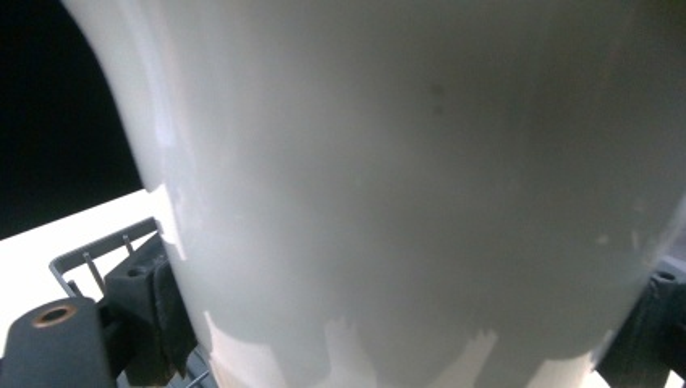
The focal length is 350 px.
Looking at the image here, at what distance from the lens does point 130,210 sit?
0.394 m

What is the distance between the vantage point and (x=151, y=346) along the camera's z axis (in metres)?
0.067

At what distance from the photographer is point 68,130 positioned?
423 millimetres

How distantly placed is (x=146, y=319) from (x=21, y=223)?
45.8 centimetres

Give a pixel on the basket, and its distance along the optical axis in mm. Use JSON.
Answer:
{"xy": [96, 254], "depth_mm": 202}

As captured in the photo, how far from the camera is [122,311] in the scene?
6.6 centimetres

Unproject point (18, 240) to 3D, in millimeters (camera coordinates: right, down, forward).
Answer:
(-325, 47, 350)

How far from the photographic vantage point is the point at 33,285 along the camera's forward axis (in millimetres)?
300

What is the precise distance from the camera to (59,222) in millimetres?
376

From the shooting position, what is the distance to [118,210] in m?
0.393

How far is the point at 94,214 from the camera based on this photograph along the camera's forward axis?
38.9 cm

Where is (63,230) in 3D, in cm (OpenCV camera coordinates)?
(-29.0, 3.8, 36.3)
